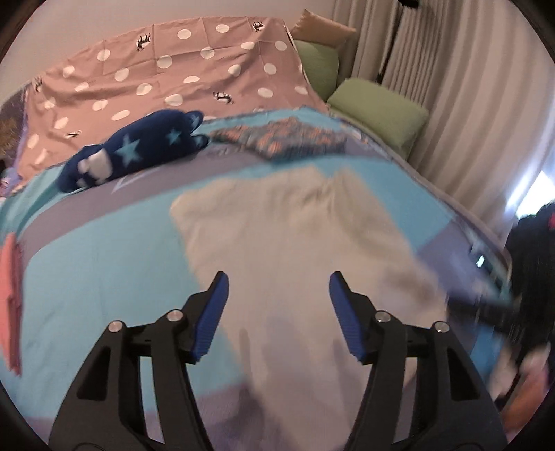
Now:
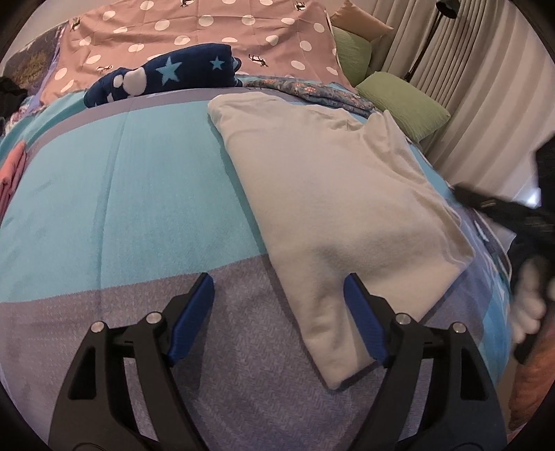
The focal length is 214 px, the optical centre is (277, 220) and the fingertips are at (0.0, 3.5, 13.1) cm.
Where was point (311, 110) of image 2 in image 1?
[277, 185]
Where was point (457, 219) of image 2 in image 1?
[427, 282]
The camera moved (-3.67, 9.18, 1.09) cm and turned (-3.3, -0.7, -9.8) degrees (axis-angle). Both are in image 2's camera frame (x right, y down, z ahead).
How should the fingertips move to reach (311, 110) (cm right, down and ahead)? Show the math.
Same point in image 1: (277, 185)
Lens distortion: too large to triangulate
Estimated depth ~ 26.6 cm
Right of the camera ~ 4.7 cm
Down from the camera ~ -15.3 cm
Offset = (right, down, depth) - fingertips = (4.7, -15.3, 26.6) - (0.0, 3.5, 13.1) = (4.7, -18.8, 13.5) cm
Between the fingers? no
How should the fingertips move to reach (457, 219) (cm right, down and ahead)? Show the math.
Same point in image 1: (427, 282)
Lens distortion: too large to triangulate
Estimated depth ~ 16.9 cm
Right of the camera ~ 19.2 cm
Down from the camera ~ -0.1 cm
Offset = (right, down, depth) - fingertips = (19.2, -0.1, 16.9) - (0.0, 3.5, 13.1) = (19.2, -3.6, 3.8) cm
Between the fingers? no
